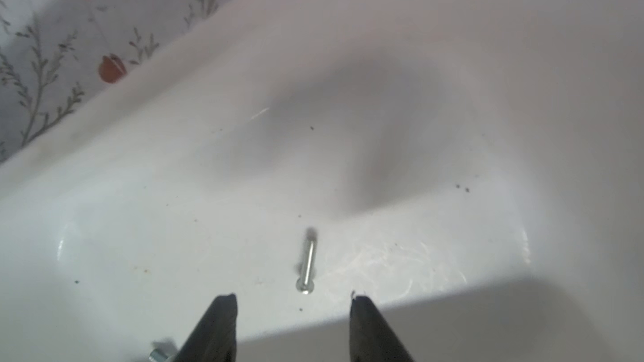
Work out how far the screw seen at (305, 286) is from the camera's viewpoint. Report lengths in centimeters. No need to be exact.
13

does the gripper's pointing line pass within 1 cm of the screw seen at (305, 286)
No.

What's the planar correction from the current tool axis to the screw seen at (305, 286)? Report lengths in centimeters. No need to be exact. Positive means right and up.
1, -2

